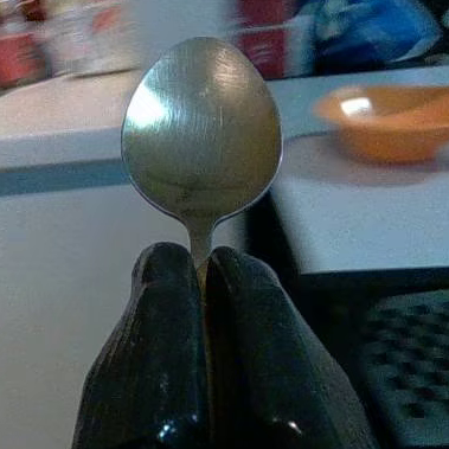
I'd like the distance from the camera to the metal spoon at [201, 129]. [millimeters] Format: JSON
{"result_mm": 123}
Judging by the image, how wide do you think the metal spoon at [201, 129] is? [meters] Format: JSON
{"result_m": 0.043}
